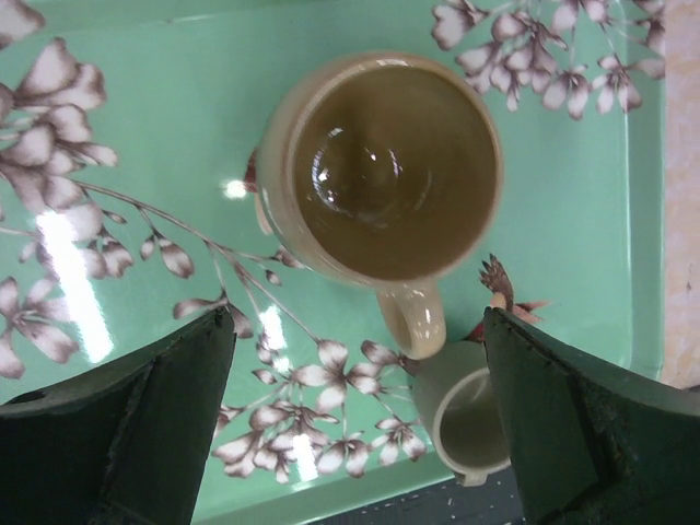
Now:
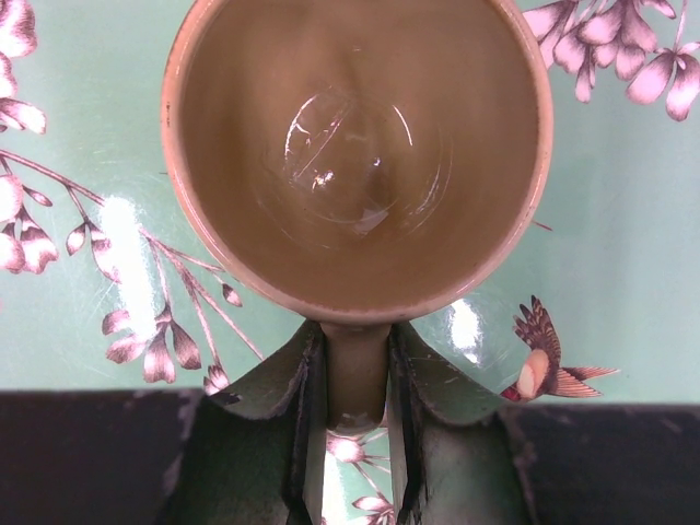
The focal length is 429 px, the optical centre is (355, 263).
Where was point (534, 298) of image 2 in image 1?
[491, 255]
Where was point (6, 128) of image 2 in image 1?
[85, 165]
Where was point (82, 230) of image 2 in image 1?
[152, 239]
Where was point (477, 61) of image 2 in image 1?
[453, 109]
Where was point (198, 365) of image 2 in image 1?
[251, 335]
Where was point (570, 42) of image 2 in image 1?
[500, 70]
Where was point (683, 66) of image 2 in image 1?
[576, 82]
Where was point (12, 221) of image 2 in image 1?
[94, 238]
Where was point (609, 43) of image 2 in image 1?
[526, 69]
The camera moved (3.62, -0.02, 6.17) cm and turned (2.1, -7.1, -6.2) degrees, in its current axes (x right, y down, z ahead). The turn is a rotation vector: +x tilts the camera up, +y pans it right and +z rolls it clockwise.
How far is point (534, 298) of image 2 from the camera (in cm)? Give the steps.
Match in image 1: (491, 255)
Lens distortion: small
Without the rotation = (491, 255) rotated by (-2.1, 7.1, 6.2) degrees = (551, 289)
Disparity in x = 551 - 534 = 17 px
Pixels from centre = 551 - 355 = 196 px
Depth = (focal length × move right - pixels from centre × move ahead) / disparity = (429 × 3.62 - 196 × 6.17) / 17 = (1552.98 - 1209.32) / 17 = 343.66 / 17 = 20.2 cm
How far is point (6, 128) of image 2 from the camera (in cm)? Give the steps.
Match in image 1: (85, 165)
Lens distortion: small
Without the rotation = (85, 165) rotated by (-2.1, 7.1, 6.2) degrees = (166, 163)
Disparity in x = 166 - 6 = 160 px
Pixels from centre = 166 - 355 = -189 px
Depth = (focal length × move right - pixels from centre × move ahead) / disparity = (429 × 3.62 - (-189) × 6.17) / 160 = (1552.98 - (-1166.13)) / 160 = 2719.11 / 160 = 17.0 cm
